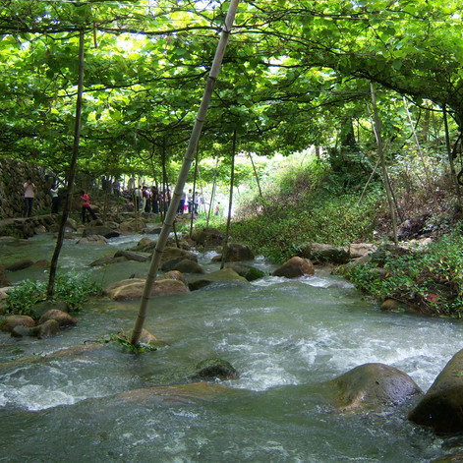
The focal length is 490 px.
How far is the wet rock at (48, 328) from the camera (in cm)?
570.1
